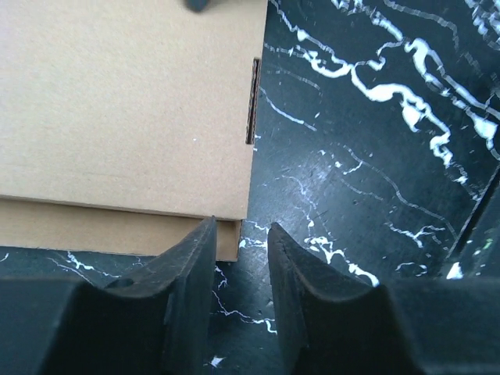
Compute the lateral displacement of the thin brown corrugated-cardboard paper box near (126,95) from the center of the fingertips. I need it in mm. Format: JSON Use signs: + is right.
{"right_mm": -60}
How much reach is still needed along the approach axis to get level with the thin brown corrugated-cardboard paper box near (126,95), in mm? Format: JSON
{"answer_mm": 58}
